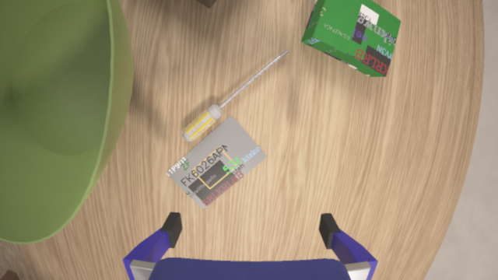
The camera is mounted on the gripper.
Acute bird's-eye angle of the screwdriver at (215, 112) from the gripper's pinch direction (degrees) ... 40
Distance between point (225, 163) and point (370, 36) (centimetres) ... 19
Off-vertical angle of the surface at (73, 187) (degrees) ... 15
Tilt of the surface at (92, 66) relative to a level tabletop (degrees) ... 0
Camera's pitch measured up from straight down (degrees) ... 15
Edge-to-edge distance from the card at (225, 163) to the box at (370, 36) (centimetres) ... 10
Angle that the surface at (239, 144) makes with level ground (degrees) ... 0
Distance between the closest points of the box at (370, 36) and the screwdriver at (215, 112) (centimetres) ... 2
